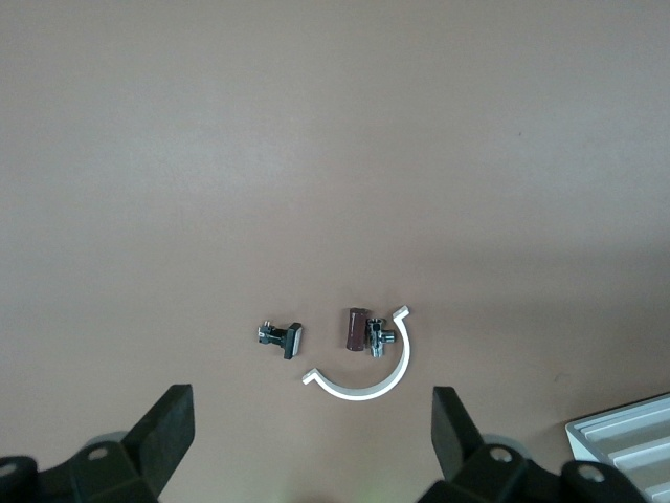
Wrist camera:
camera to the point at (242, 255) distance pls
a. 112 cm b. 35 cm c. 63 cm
c
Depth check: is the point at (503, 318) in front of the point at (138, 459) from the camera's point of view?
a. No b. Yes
a
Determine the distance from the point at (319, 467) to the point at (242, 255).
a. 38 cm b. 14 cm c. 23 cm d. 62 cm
a
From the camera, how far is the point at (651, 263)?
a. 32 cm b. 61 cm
b
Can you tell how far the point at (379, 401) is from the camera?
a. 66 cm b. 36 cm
a
